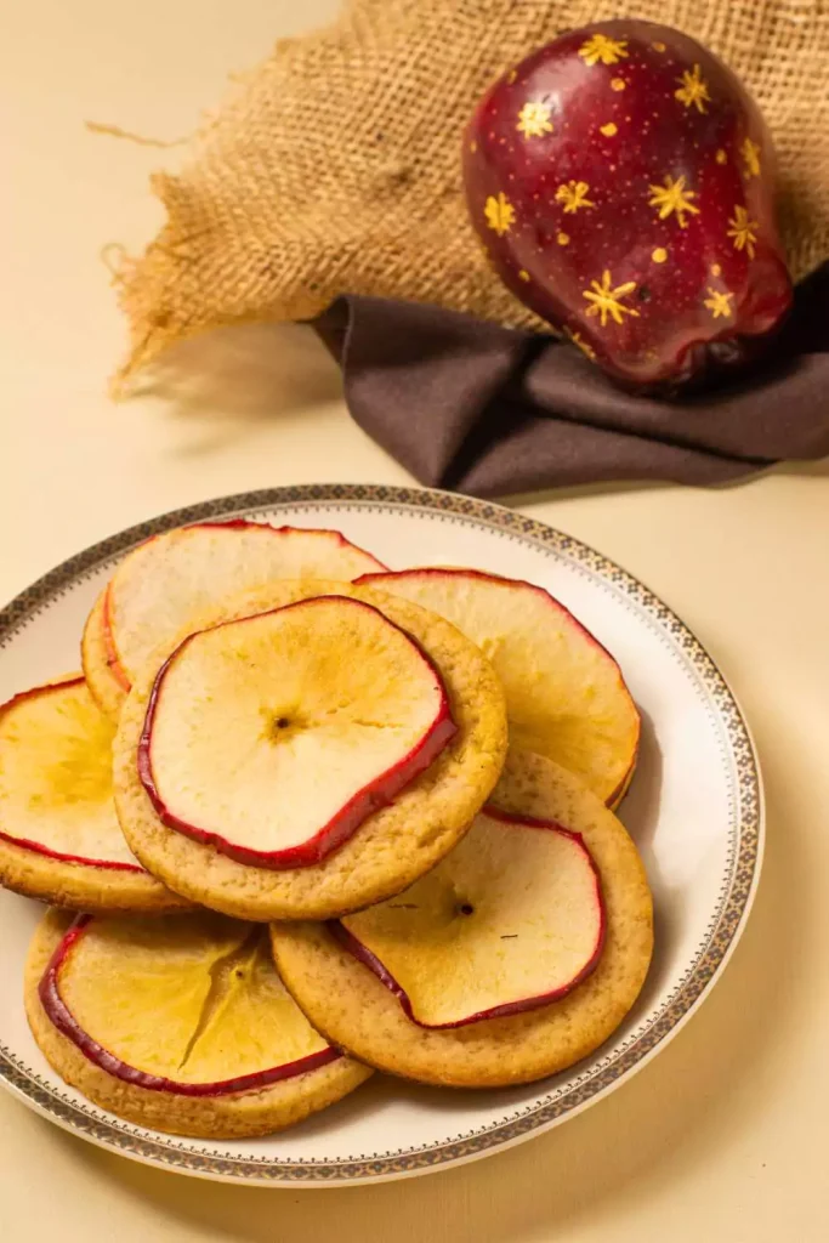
Q1. is the baked apple slice cookie at (308, 749) thinner than 11 cm across
True or false?
A1. True.

Q2. I'm curious how wide the red pear ornament at (630, 202) is.
A2. That'd be about 7.9 cm.

Q3. Which of the baked apple slice cookie at (308, 749) or the red pear ornament at (630, 202) is the shorter distance from the camera?
A3. The baked apple slice cookie, it seems.

Q4. How far apart are the red pear ornament at (630, 202) and the baked apple slice cookie at (308, 749) in real space, point to point?
A4. roughly 19.8 cm

